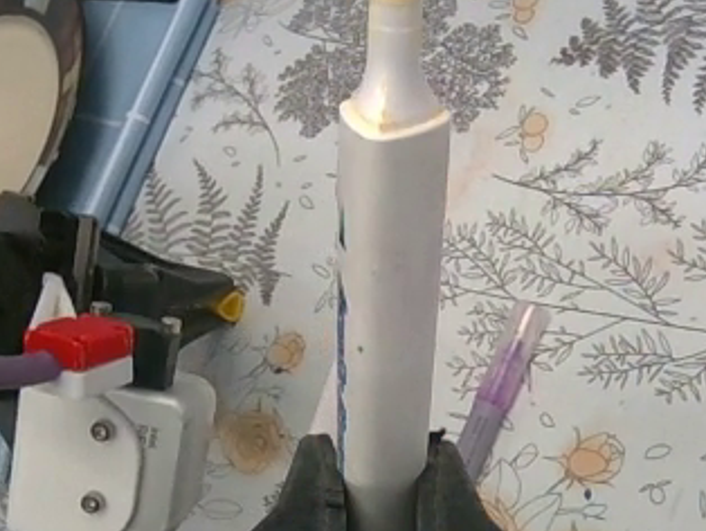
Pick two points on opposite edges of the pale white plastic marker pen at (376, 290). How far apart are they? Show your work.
Real size ~ 1.2 cm
Edges: (340, 290), (439, 290)
Size in pixels = 439 - 340 = 99 px
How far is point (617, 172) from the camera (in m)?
0.322
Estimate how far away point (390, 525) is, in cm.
12.1
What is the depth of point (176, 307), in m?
0.333
